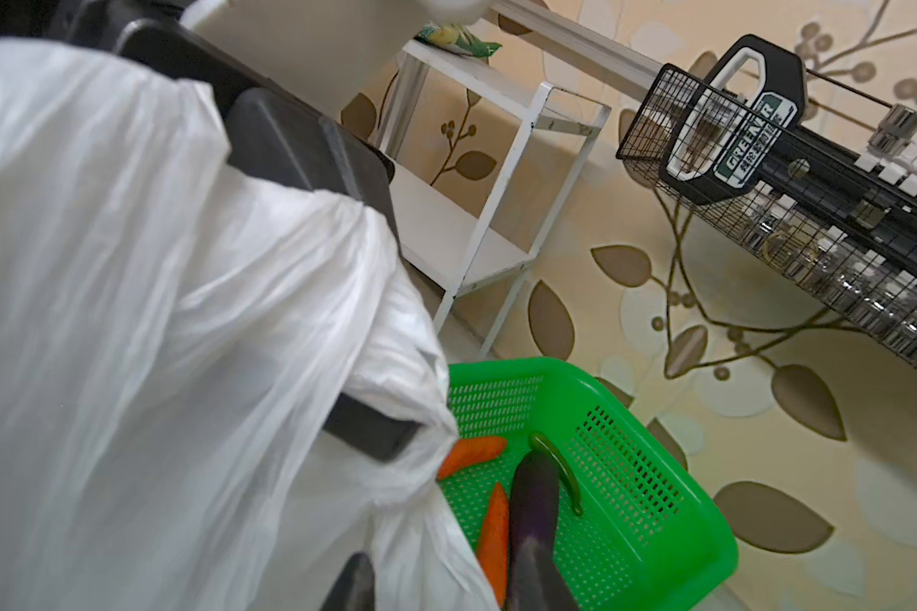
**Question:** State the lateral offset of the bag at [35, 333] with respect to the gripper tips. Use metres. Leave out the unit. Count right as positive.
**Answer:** -0.046

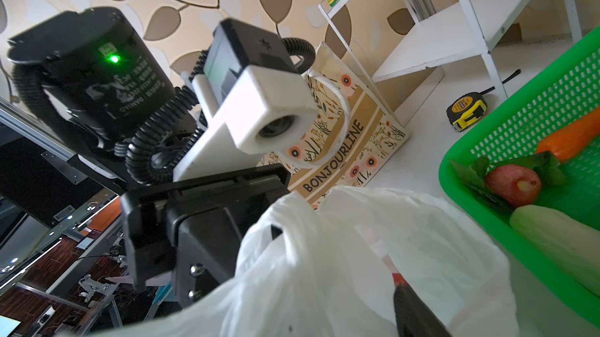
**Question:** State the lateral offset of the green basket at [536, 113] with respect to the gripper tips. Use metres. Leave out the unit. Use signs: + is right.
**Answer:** +0.295

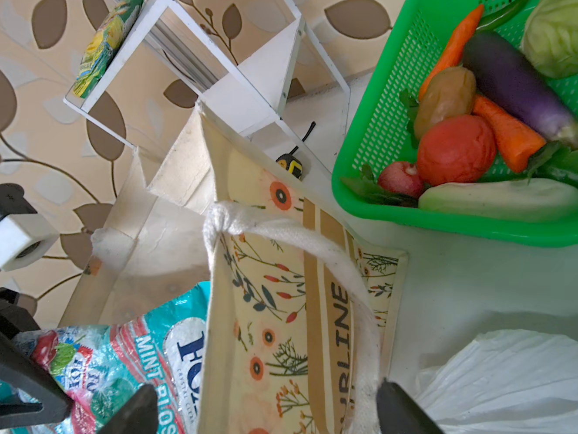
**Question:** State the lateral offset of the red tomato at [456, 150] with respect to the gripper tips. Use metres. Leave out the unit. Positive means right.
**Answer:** +0.200

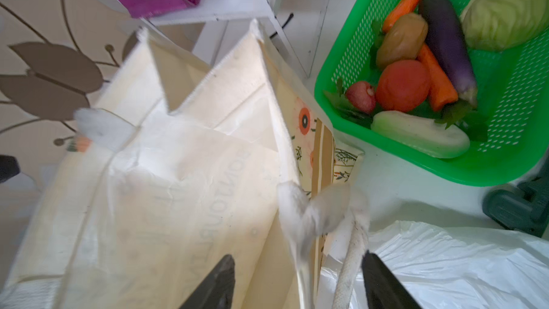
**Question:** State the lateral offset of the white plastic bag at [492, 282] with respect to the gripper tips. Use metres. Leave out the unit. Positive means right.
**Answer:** +0.246

